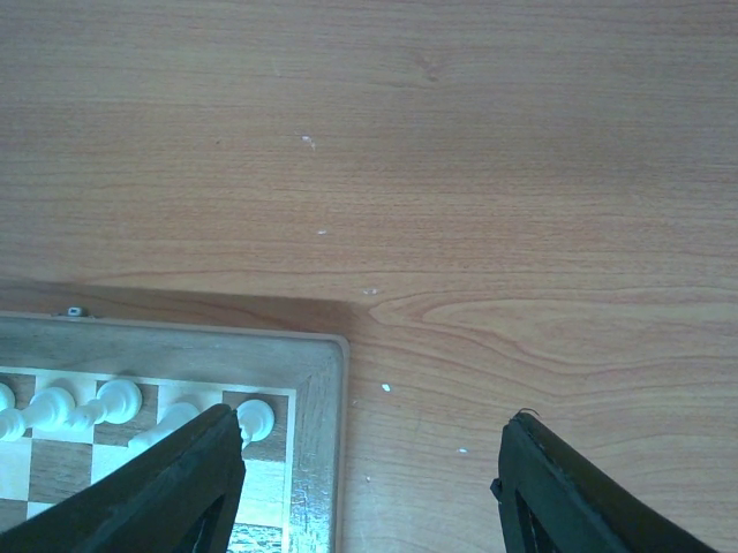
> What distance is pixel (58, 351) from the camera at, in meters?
0.211
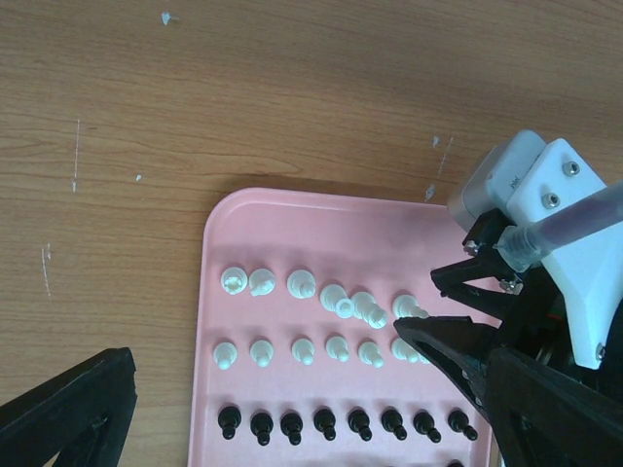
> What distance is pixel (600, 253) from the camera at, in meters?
0.136
